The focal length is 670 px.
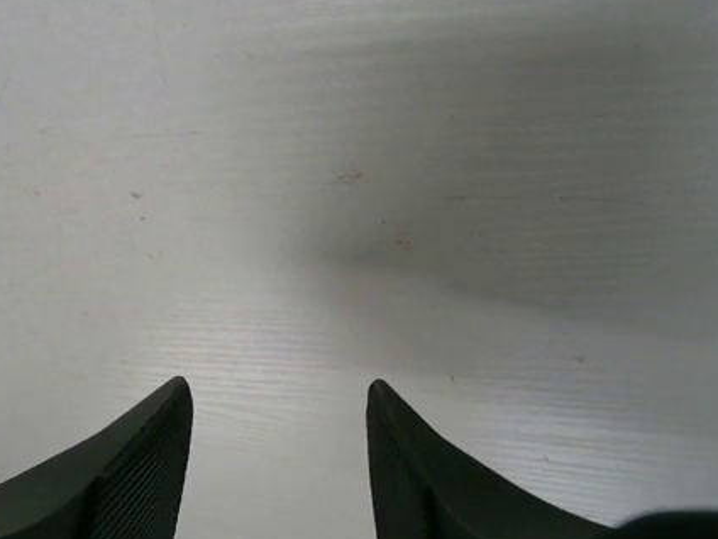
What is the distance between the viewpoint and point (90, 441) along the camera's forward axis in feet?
0.33

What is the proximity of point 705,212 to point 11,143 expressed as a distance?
0.17m

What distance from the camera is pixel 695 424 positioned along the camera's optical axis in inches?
7.21

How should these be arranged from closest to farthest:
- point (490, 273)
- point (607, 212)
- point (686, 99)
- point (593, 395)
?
point (686, 99) < point (607, 212) < point (490, 273) < point (593, 395)

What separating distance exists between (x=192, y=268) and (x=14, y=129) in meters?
0.06

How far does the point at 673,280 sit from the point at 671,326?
0.01m

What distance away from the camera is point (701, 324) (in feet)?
0.52

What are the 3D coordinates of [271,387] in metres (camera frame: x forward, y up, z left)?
(0.229, -0.041, 0.031)

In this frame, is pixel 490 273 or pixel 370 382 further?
pixel 370 382

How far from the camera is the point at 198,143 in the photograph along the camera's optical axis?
0.537ft

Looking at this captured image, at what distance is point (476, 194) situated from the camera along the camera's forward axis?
0.498 ft

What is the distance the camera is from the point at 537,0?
0.398 ft

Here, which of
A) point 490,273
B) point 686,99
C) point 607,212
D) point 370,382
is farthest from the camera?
point 370,382

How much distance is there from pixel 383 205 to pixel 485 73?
4.1 cm

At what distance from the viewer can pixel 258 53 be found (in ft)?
0.47

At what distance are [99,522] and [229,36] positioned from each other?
102 millimetres

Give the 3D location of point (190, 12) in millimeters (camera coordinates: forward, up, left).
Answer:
(140, 54, 35)

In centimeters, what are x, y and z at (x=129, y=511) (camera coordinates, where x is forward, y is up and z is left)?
(9.2, -3.5, 3.3)

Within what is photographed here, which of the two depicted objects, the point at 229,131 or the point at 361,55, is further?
the point at 229,131

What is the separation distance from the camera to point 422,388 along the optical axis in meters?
0.21

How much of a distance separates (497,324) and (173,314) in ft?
0.34

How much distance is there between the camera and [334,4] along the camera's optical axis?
131mm
